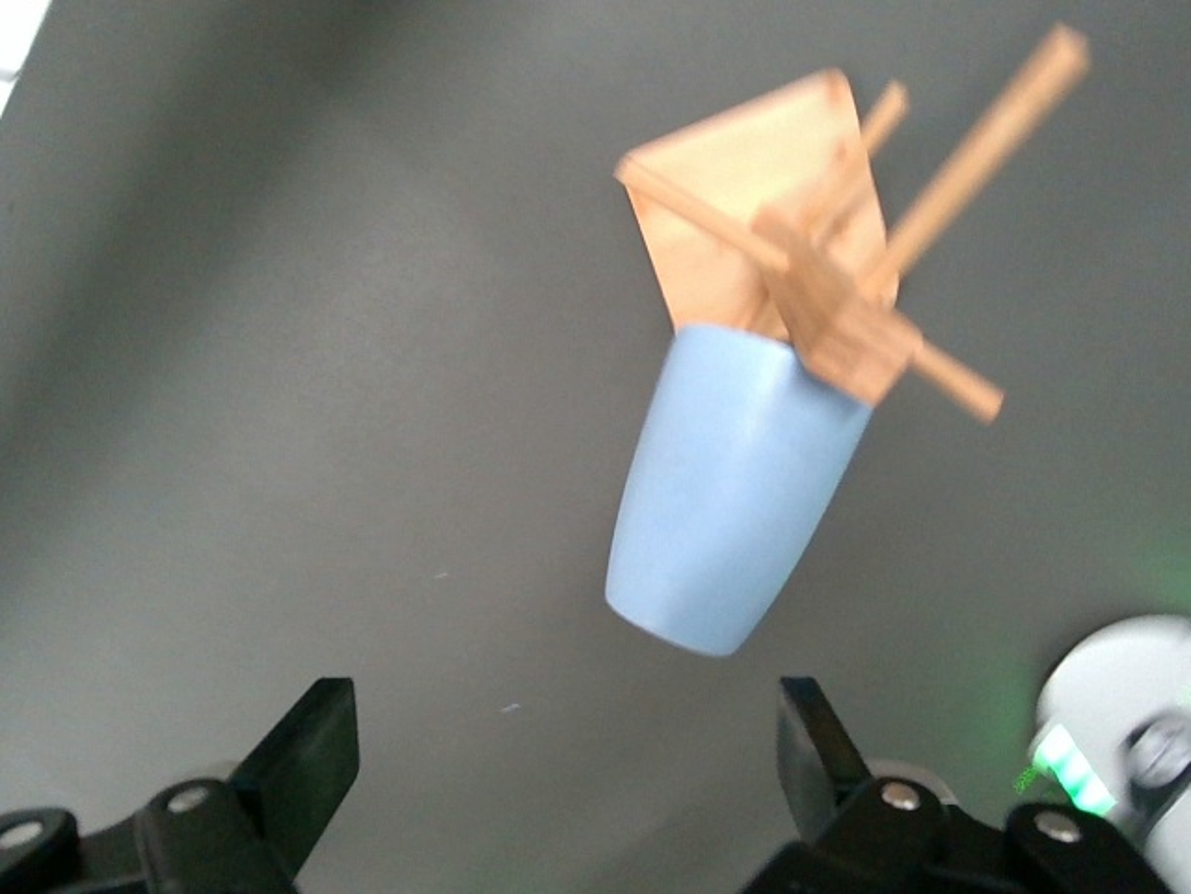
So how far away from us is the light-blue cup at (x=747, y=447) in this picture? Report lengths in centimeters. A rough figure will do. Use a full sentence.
The estimated depth of the light-blue cup at (x=747, y=447) from the camera is 24 centimeters.

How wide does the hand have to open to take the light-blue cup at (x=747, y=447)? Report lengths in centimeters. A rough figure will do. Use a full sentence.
The span of the light-blue cup at (x=747, y=447) from edge to edge is 7 centimeters.

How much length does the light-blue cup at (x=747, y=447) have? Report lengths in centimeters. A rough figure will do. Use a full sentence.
The actual length of the light-blue cup at (x=747, y=447) is close to 11 centimeters.

